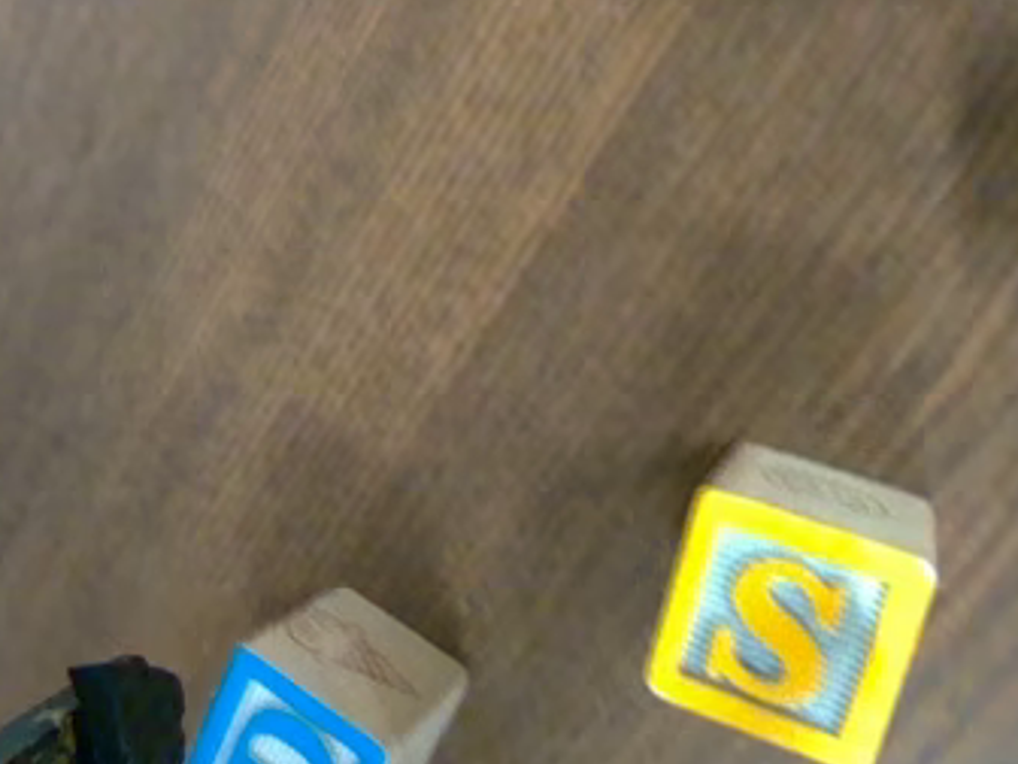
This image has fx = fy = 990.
Please work out how wide the cube at column 804, row 580 is.
(A) 98 mm
(B) 56 mm
(C) 32 mm
(D) 170 mm
(C)
Give me the depth of the cube at column 804, row 580.
(A) 128 mm
(B) 188 mm
(C) 86 mm
(A)
